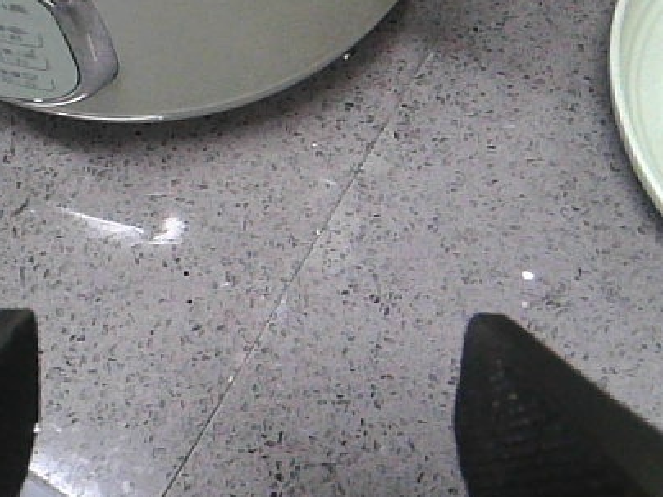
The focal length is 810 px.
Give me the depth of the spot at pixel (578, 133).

About 34 centimetres from the camera.

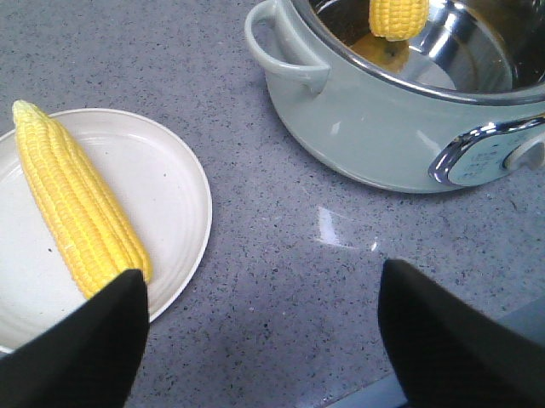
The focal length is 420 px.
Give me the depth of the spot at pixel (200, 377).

About 30 centimetres from the camera.

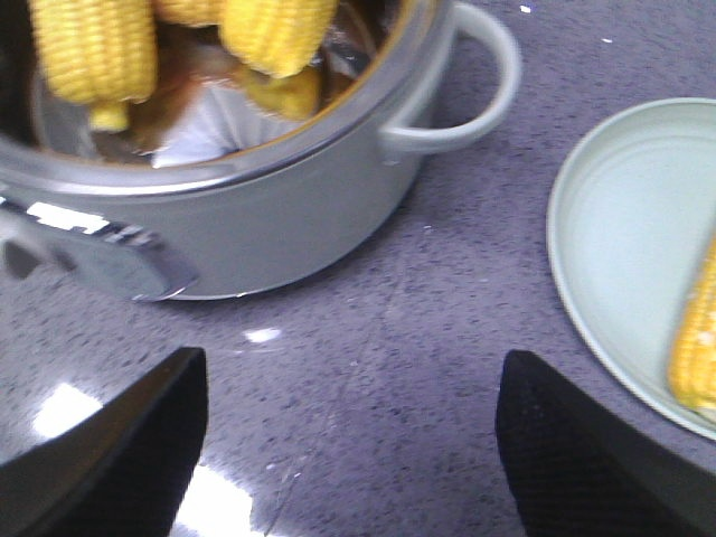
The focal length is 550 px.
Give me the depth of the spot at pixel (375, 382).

About 30 centimetres from the camera.

